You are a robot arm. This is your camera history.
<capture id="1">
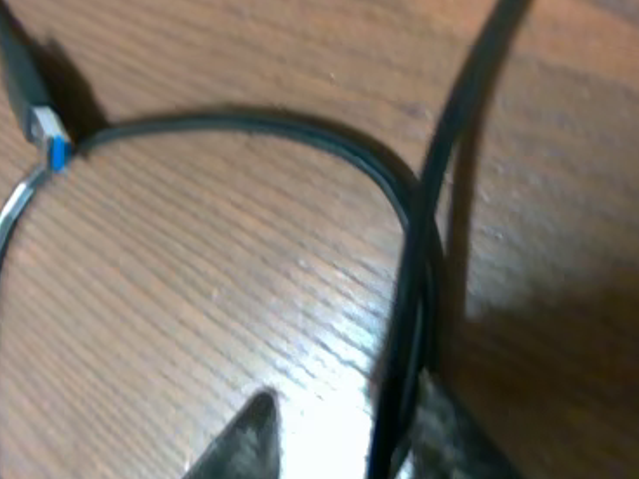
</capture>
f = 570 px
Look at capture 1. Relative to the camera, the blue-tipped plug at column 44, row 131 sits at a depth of 0.145 meters.
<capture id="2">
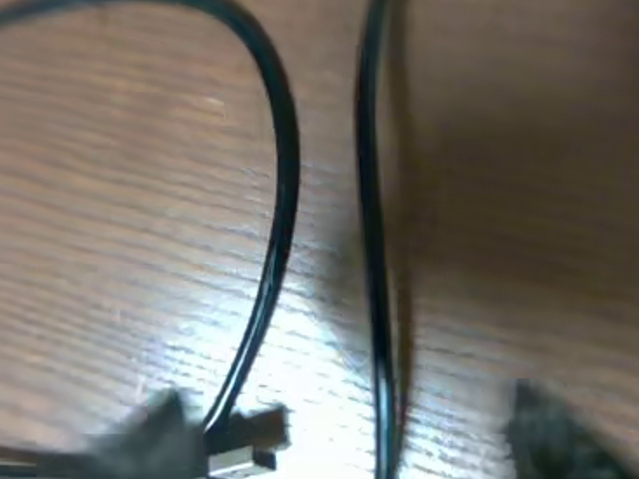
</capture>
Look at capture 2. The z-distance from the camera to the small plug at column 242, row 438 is 0.144 meters.
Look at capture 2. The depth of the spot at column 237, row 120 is 0.138 meters.
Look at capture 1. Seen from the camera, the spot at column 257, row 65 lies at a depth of 0.126 meters.
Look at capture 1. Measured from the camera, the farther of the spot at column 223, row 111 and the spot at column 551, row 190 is the spot at column 223, row 111.
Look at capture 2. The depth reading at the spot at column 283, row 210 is 0.137 meters.
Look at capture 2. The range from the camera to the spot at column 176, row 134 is 0.142 meters.
